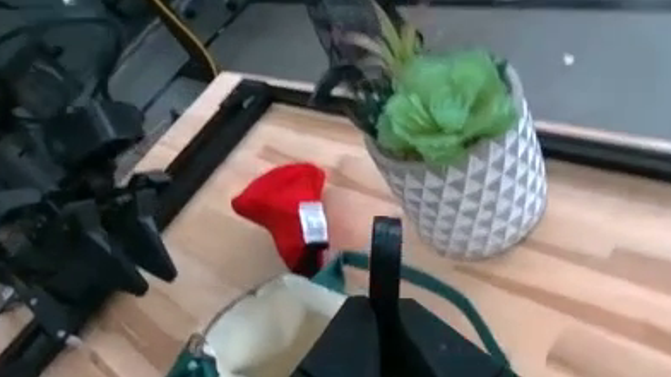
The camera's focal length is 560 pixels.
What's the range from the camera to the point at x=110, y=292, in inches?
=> Looks like 28.2 inches.
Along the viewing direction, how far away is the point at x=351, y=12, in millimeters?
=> Somewhere near 1863 millimeters.
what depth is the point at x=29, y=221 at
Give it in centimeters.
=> 37.5 centimeters or so.
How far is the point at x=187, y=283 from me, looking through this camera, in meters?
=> 0.659 meters, roughly.
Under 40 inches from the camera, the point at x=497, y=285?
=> Yes.
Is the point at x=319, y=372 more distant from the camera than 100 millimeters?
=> No.
